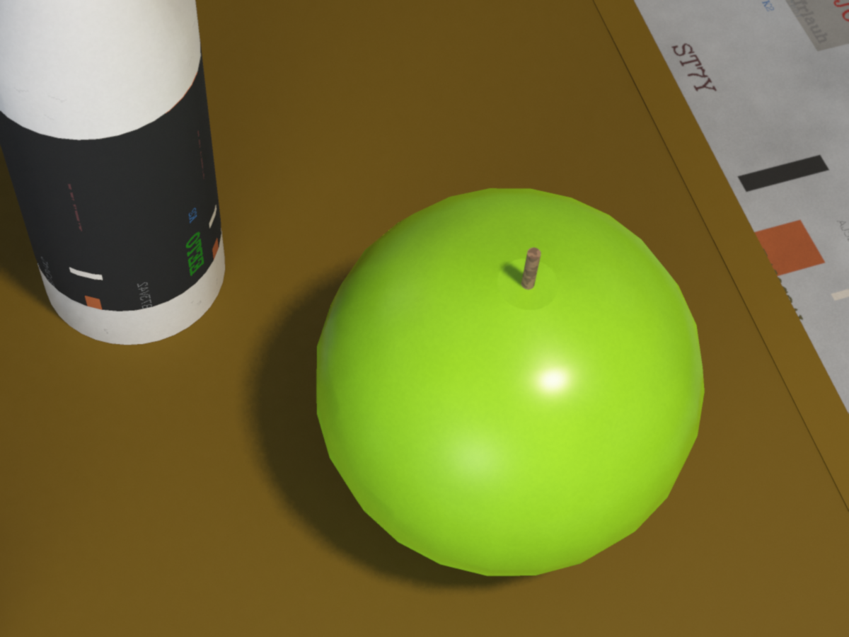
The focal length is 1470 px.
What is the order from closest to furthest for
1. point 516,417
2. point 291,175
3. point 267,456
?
point 516,417 → point 267,456 → point 291,175

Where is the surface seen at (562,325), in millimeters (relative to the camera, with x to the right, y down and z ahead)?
(25, 1, 270)

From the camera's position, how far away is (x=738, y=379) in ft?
1.149

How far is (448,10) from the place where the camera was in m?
0.408

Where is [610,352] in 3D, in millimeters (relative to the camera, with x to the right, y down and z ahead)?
(34, 6, 271)

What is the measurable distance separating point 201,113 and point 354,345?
6.1cm

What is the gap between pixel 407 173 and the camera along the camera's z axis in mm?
377

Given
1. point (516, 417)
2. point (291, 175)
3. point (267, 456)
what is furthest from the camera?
point (291, 175)

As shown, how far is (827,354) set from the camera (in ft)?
1.999

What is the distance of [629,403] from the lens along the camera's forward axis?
271 millimetres

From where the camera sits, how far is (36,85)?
0.884ft

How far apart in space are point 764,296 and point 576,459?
0.114 m

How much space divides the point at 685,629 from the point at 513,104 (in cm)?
14.8

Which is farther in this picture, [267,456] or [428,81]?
[428,81]

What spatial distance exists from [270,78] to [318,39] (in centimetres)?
1.9

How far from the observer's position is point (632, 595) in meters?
0.320

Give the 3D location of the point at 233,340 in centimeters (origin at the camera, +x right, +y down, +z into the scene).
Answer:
(-4.5, 0.5, 34.9)

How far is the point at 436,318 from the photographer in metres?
0.272

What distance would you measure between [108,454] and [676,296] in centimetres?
13.3

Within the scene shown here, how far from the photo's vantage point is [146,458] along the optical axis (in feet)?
1.087

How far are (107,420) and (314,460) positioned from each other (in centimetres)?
4.8

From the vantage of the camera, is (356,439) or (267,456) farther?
(267,456)
